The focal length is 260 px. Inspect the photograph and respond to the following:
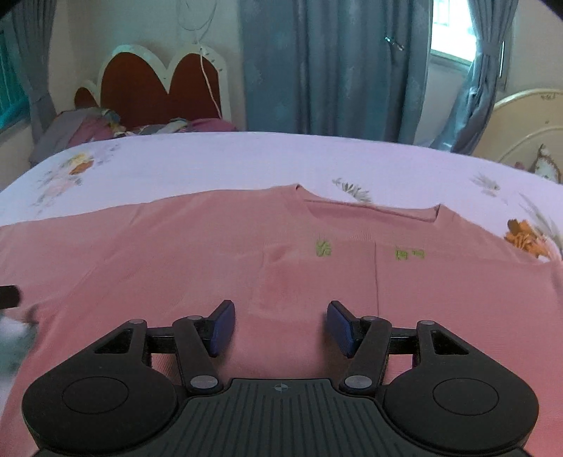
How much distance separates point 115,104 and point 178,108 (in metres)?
0.548

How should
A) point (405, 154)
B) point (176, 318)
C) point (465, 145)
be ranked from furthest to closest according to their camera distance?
point (465, 145) > point (405, 154) > point (176, 318)

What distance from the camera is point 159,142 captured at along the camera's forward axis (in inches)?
18.00

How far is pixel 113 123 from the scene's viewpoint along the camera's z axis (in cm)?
129.2

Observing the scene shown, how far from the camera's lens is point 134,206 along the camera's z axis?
0.277 metres

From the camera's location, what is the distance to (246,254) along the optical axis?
0.700 feet

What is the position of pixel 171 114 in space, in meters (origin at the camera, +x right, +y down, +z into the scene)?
(-0.648, -0.755, 1.312)

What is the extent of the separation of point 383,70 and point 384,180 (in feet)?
3.060

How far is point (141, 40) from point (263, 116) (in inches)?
38.22

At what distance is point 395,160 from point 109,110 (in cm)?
173.2

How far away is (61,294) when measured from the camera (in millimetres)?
175

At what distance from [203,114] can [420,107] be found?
1.104 metres

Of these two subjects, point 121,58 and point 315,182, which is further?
point 121,58

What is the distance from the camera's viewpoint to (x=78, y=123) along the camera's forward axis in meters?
1.090

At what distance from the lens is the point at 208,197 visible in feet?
0.929

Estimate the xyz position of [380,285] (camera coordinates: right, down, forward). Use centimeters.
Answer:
(7.4, 3.2, 18.6)

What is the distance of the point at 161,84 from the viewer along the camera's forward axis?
1204 mm

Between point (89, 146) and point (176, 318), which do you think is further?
point (89, 146)

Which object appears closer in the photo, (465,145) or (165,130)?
(465,145)

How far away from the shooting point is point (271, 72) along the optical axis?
1034 millimetres

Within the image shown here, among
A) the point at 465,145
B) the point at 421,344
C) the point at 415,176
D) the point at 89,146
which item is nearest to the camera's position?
the point at 421,344

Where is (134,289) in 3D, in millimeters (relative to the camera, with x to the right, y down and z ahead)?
(-117, 38, 185)

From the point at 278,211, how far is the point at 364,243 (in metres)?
0.089
